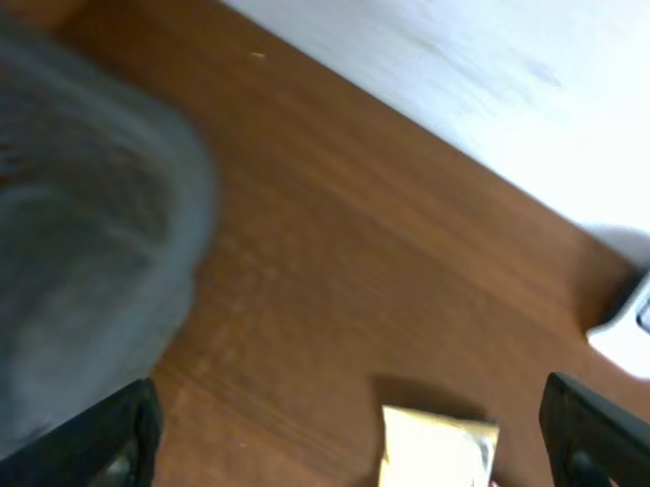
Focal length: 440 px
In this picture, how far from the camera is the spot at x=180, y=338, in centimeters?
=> The depth is 48.2 cm.
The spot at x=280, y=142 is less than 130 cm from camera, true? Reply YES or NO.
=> YES
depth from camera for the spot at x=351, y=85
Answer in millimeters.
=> I'd estimate 592 mm.
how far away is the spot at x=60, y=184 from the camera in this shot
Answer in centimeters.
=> About 45.9 cm from the camera.
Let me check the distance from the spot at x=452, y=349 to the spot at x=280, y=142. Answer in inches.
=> It's about 13.0 in.
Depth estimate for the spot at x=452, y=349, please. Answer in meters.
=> 0.511 m, roughly.
